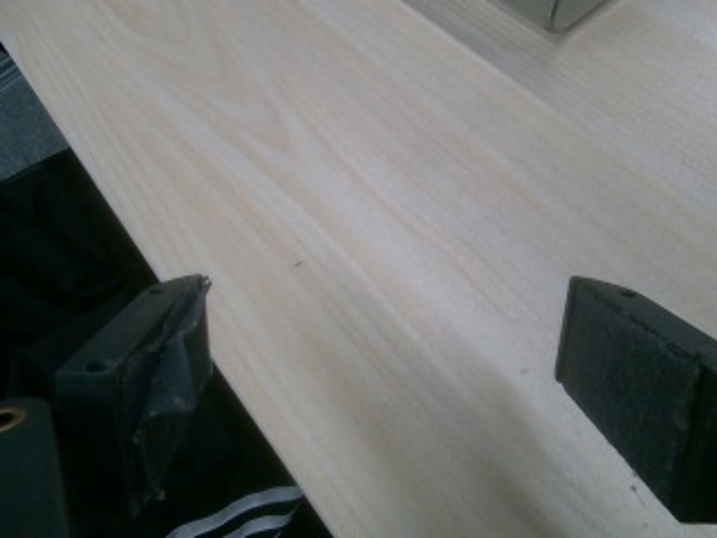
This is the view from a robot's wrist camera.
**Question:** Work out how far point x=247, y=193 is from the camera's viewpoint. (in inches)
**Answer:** 6.5 in.

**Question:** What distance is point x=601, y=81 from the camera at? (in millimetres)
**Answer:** Roughly 167 mm from the viewpoint.

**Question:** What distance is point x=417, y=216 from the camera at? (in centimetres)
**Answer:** 15.5 cm from the camera.

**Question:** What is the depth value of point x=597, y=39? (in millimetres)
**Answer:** Roughly 174 mm from the viewpoint.

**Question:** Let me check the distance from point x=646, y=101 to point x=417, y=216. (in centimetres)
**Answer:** The distance is about 8.4 cm.

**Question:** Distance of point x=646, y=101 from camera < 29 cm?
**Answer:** Yes.

